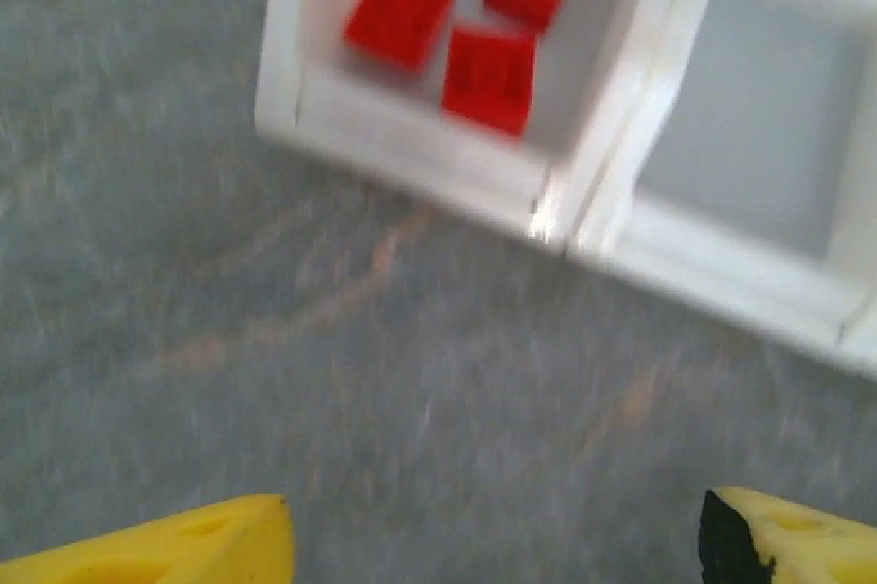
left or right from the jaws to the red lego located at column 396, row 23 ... left
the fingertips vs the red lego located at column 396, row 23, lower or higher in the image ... lower
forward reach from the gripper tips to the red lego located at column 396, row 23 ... 7.8 inches
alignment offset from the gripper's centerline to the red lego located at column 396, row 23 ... 1.5 inches to the left / 2.2 inches up
